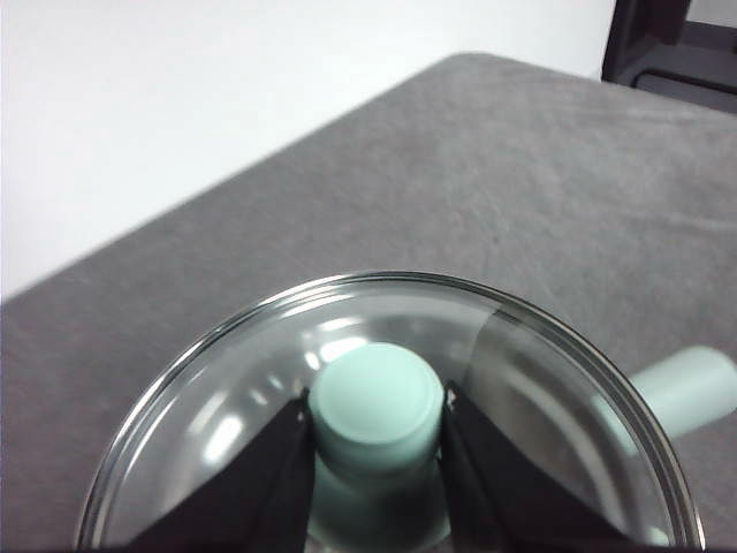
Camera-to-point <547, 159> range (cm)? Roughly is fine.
58 cm
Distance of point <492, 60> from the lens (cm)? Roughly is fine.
79 cm
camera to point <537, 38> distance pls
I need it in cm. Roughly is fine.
100 cm
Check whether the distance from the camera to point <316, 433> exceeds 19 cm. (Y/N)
N
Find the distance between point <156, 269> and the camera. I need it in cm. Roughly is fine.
47 cm
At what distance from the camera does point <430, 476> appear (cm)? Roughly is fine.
11 cm
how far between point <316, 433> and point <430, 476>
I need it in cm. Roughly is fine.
3 cm
